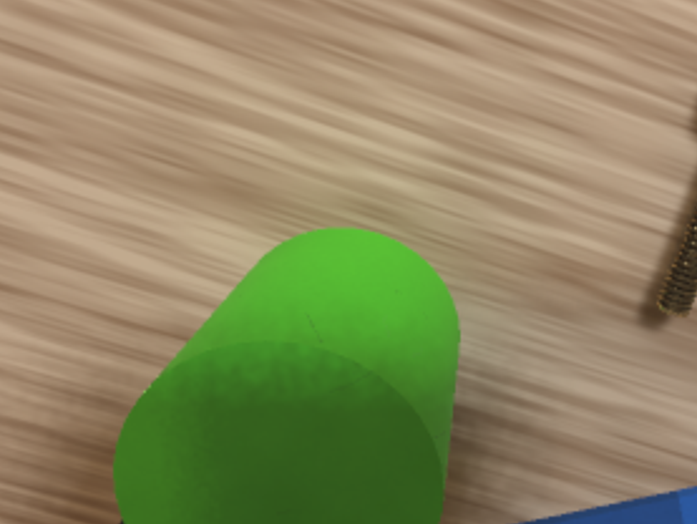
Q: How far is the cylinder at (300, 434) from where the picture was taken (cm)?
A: 8.4 centimetres
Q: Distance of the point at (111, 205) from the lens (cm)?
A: 12.2 centimetres
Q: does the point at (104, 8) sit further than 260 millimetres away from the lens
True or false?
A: False
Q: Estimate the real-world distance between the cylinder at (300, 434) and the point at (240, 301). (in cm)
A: 1.9 centimetres
